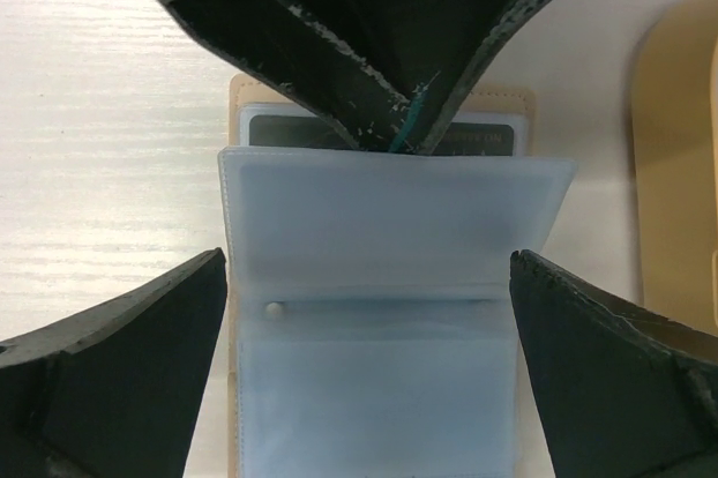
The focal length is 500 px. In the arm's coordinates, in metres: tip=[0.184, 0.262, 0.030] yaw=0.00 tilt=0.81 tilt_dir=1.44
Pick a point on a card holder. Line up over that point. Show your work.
Card holder: at (375, 236)
Going straight down, the gripper lands at: (363, 255)
Offset right in the picture ≈ 0.004 m
Offset up in the picture ≈ 0.006 m
Picture right, in the arm's axes = (cos(yaw), sin(yaw)) = (cos(0.00), sin(0.00)) = (1.000, 0.000)
Picture up, in the arm's axes = (-sin(yaw), cos(yaw)) = (0.000, 1.000)
Move = offset right × picture right + offset up × picture up = 0.004 × (1.000, 0.000) + 0.006 × (0.000, 1.000) = (0.004, 0.006) m
Target = tip + move = (0.184, 0.262) + (0.004, 0.006) = (0.188, 0.268) m
Distance to move = √(0.004² + 0.006²) = 0.007 m
Lined up before the move (within 0.02 m)? 0.007 < 0.02, so yes
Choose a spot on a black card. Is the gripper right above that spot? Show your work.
Black card: at (470, 137)
Going straight down, the gripper lands at: (363, 255)
Offset right in the picture ≈ 0.036 m
Offset up in the picture ≈ 0.037 m
Picture right, in the arm's axes = (cos(yaw), sin(yaw)) = (cos(0.00), sin(0.00)) = (1.000, 0.000)
Picture up, in the arm's axes = (-sin(yaw), cos(yaw)) = (0.000, 1.000)
Move = offset right × picture right + offset up × picture up = 0.036 × (1.000, 0.000) + 0.037 × (0.000, 1.000) = (0.036, 0.037) m
Target = tip + move = (0.184, 0.262) + (0.036, 0.037) = (0.220, 0.299) m
Distance to move = √(0.036² + 0.037²) = 0.052 m
Lined up (within 0.02 m)? 0.052 ≥ 0.02, so no
